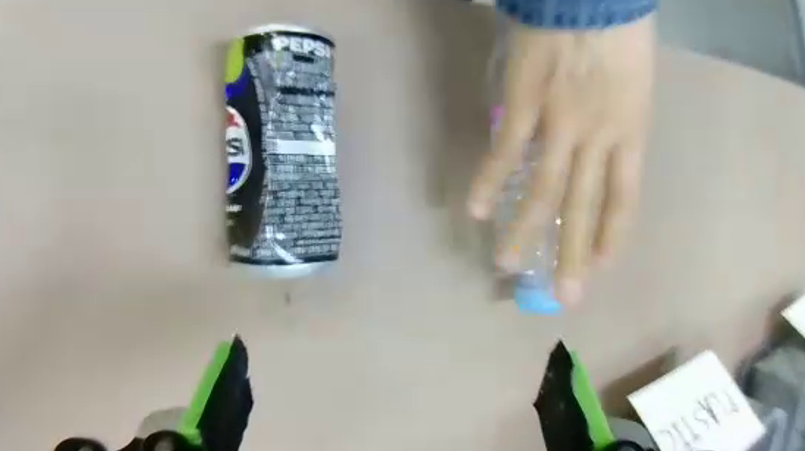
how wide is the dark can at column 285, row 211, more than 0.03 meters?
Yes
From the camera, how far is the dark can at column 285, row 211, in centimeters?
23.4 centimeters
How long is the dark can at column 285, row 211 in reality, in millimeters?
111 millimeters
